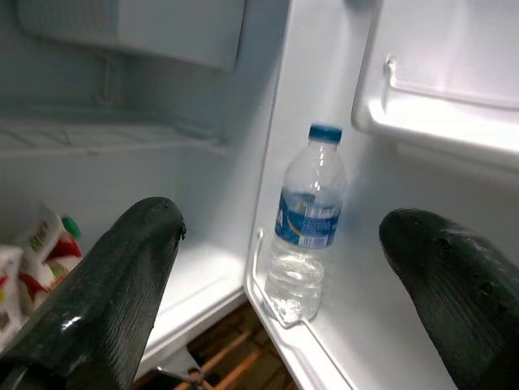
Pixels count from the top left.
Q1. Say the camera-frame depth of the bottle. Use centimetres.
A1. 29.4cm

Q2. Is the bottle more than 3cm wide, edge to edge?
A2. yes

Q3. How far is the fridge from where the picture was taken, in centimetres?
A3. 49.2cm

